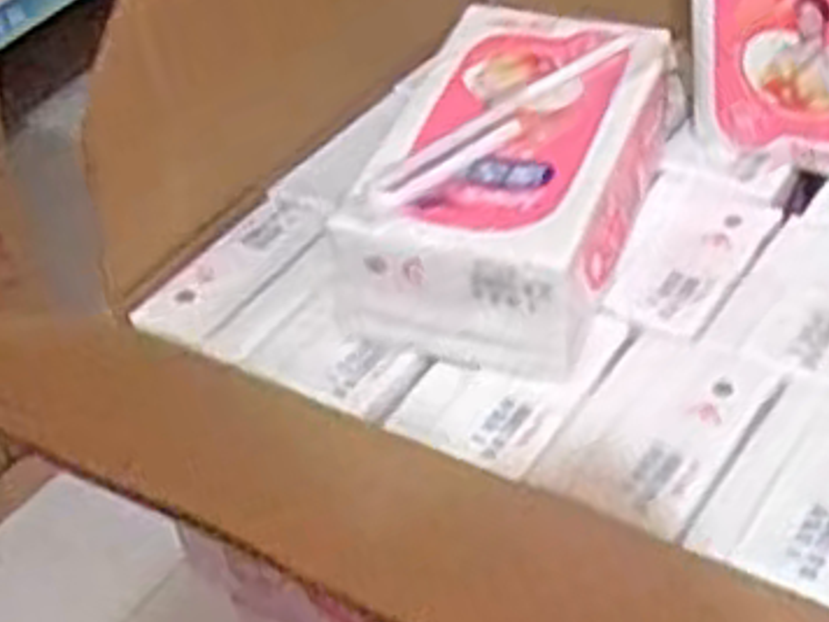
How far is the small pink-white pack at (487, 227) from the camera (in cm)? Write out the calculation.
Edge pixels: (576, 19), (434, 356)
True span ≈ 10.2 cm
Span in the image = √((576 − 434)² + (356 − 19)²) = 366 px
Focal length ≈ 1480 px
Depth = focal length × true span ÷ span in the image = 1480 × 10.2 ÷ 366 = 41.2 cm
